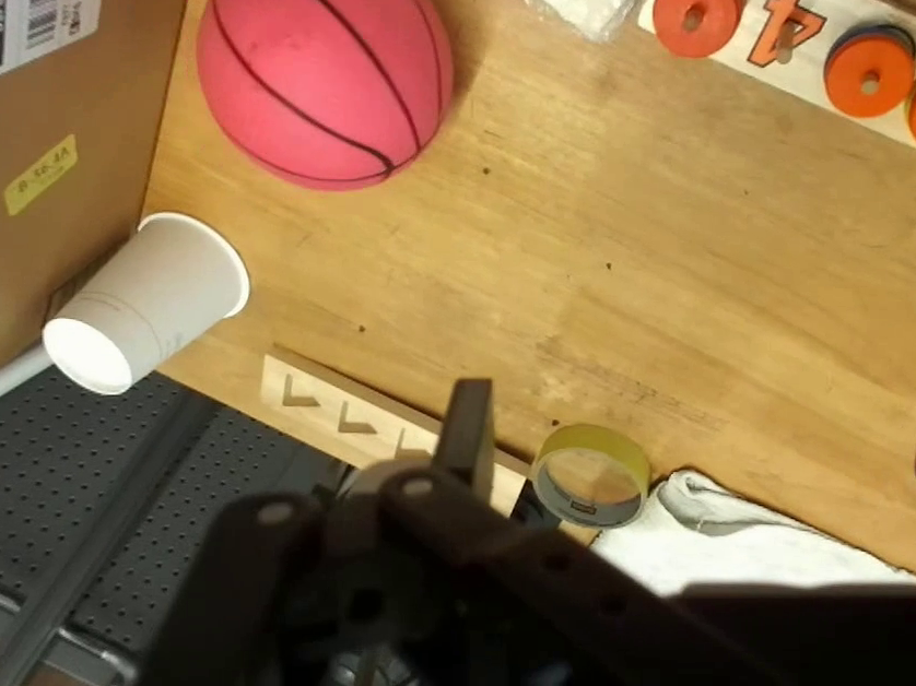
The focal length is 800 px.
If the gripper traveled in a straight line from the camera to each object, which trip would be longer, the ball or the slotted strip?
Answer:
the slotted strip
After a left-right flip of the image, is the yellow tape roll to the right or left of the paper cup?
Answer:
left
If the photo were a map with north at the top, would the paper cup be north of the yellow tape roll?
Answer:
yes
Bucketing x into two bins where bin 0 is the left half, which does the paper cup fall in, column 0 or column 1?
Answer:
column 0
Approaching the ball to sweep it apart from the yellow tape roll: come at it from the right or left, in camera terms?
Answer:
right
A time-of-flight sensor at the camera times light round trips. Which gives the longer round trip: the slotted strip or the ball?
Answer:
the slotted strip
